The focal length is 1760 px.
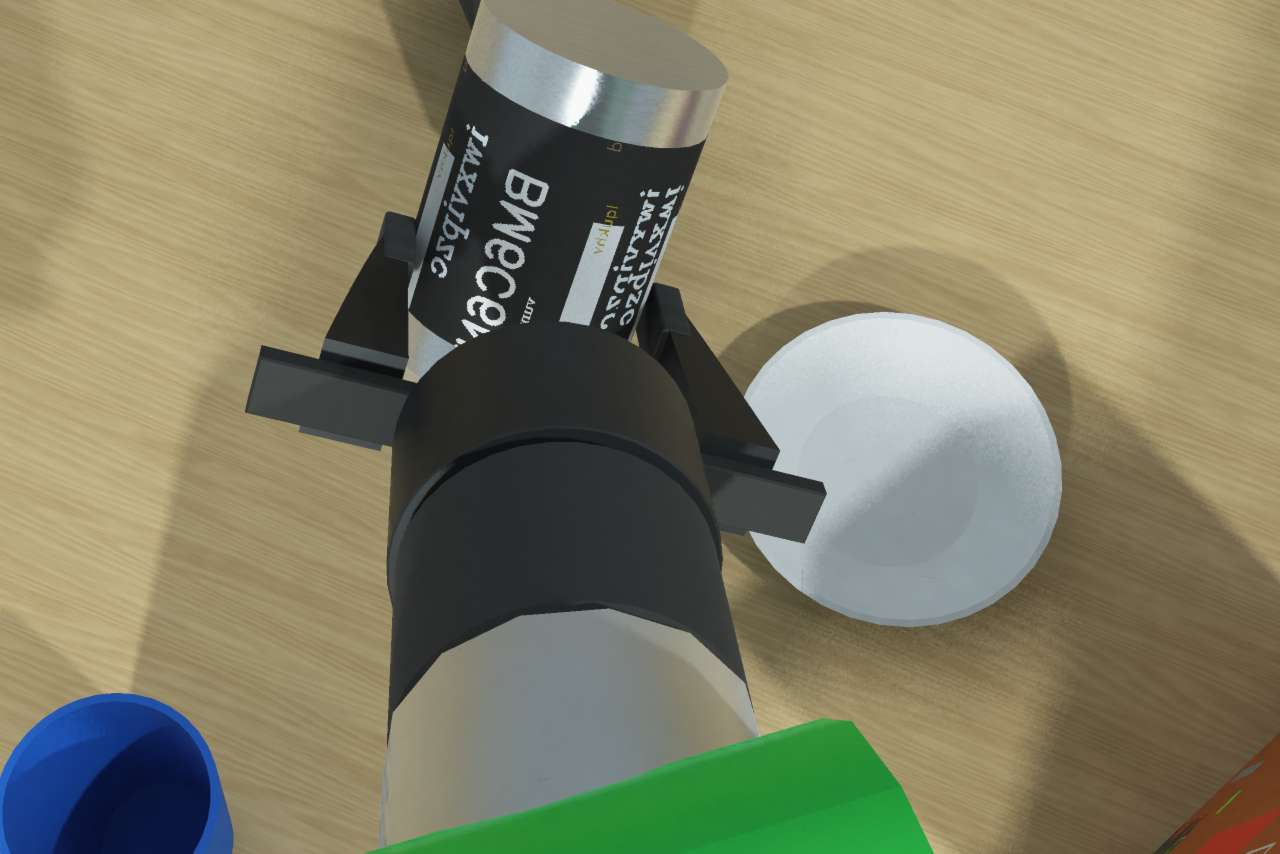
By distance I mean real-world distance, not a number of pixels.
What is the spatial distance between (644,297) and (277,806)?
1.109ft

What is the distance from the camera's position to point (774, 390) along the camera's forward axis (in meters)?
0.755

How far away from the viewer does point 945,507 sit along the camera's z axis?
2.482ft

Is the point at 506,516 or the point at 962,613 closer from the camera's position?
the point at 506,516

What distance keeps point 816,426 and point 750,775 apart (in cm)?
54.0

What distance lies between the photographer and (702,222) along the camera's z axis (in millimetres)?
804

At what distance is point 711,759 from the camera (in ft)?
0.792

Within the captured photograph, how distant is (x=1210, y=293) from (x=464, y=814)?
635 mm

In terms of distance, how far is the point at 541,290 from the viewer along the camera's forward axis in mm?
433

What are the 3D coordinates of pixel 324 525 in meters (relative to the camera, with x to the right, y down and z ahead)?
(-0.133, 0.041, 0.743)

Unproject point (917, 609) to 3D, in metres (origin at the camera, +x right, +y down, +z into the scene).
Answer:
(0.114, 0.075, 0.723)

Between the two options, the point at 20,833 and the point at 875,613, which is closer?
the point at 20,833

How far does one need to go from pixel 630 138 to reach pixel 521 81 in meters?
0.029

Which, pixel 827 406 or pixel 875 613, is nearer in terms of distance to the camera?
pixel 875 613

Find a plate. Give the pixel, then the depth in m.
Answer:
[908, 468], 0.762 m

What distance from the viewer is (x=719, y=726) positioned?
270 mm

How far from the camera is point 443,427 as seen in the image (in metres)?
0.344

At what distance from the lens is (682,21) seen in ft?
2.764
